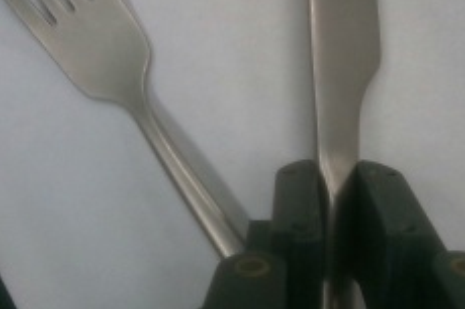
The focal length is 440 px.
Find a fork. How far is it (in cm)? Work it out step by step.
Pixel: (81, 21)
Edges: (86, 92), (146, 42)
Size in the image = sqrt((146 - 86)^2 + (92 - 42)^2) = 78 px
Physical size ≈ 2.1 cm
Distance = focal length * physical size / size in the image = 440 * 2.1 / 78 = 11.8 cm
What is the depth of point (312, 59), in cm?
10.1
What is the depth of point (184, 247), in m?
0.115
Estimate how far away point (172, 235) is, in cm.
11.5
